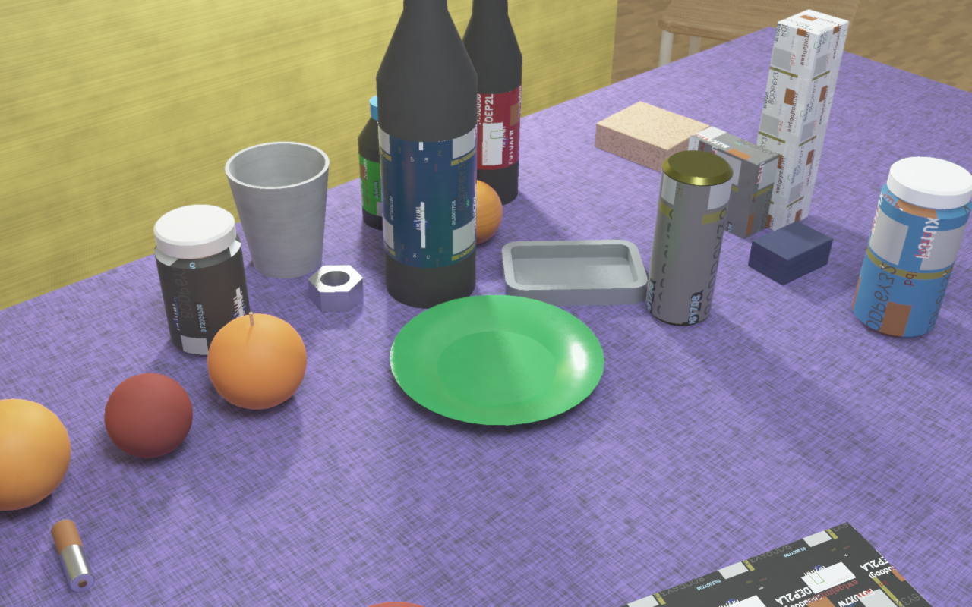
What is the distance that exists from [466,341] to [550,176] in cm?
29.5

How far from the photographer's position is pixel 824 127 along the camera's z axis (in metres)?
0.945

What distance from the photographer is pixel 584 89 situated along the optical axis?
1.670 metres

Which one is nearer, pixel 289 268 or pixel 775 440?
pixel 775 440

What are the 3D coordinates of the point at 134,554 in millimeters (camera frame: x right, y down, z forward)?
(-215, 153, 647)

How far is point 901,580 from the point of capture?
22.00 inches

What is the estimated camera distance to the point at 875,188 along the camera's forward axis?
1.049 m

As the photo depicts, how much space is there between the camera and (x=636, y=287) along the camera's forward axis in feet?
2.848

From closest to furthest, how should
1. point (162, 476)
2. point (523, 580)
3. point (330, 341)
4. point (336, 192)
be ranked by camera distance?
point (523, 580) → point (162, 476) → point (330, 341) → point (336, 192)

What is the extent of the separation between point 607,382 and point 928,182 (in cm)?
27.7

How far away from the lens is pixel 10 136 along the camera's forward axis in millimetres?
1091

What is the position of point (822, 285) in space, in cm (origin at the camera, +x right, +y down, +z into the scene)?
(28.7, -1.5, 90.4)

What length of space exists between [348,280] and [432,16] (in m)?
0.235

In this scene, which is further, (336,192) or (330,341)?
(336,192)

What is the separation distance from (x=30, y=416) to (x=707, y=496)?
433 millimetres

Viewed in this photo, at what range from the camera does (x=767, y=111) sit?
0.932 metres

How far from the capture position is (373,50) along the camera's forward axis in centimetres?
135.7
